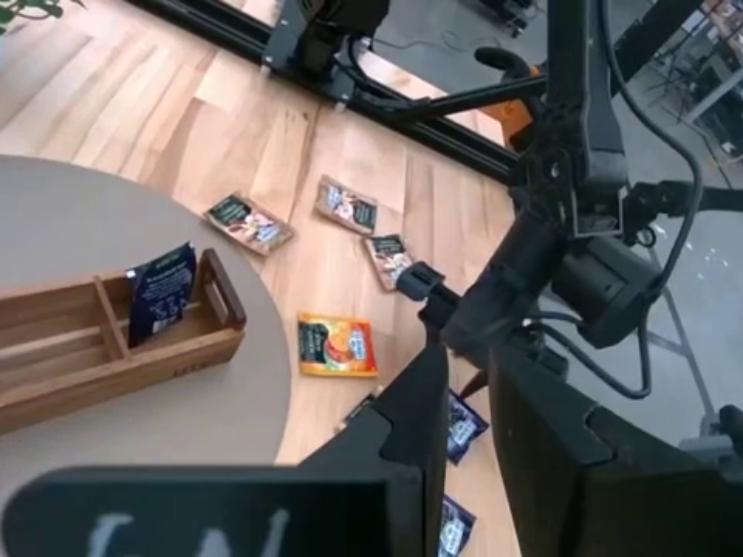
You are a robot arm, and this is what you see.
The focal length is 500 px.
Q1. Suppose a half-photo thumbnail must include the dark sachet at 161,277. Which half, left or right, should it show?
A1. Left.

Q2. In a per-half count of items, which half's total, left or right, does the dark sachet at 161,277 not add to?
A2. Right.

